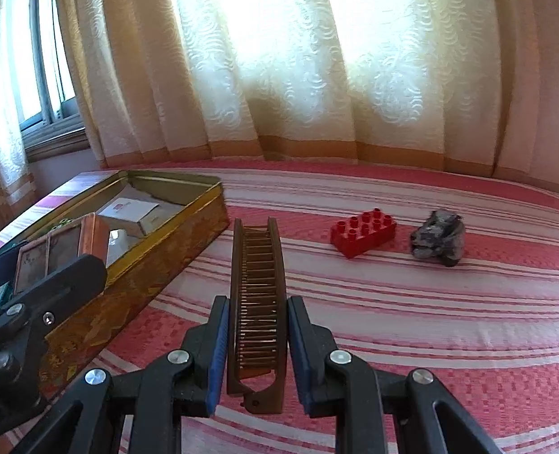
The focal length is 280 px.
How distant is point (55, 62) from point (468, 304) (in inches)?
45.90

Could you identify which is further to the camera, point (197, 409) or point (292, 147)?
point (292, 147)

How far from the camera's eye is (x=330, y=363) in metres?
0.077

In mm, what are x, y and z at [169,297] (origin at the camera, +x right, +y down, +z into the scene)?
(-92, 59, 214)

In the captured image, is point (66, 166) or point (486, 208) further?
point (66, 166)

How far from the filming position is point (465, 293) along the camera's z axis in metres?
0.193

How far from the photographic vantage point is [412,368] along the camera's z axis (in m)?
0.147

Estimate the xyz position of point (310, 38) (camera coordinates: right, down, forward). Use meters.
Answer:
(0.050, -0.267, 0.323)

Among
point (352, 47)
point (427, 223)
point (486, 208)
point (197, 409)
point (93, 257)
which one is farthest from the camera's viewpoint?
point (352, 47)

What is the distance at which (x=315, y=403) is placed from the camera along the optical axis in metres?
0.066

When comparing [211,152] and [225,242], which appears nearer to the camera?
[225,242]

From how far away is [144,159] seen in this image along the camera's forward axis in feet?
1.690

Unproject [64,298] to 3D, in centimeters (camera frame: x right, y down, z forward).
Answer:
(-8.2, 2.7, 7.9)

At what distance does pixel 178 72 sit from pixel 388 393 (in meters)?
0.493

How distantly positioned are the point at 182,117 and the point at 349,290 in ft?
1.350

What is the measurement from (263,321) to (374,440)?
7.1 centimetres

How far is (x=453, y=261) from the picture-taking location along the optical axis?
0.717 ft

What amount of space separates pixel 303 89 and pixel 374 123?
0.124m

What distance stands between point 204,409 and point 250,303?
0.057 m

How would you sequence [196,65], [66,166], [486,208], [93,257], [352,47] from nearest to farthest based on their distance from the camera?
[93,257]
[486,208]
[352,47]
[196,65]
[66,166]

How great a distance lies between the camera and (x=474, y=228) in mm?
268

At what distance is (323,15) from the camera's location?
0.300 meters

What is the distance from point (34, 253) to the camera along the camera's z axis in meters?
0.111
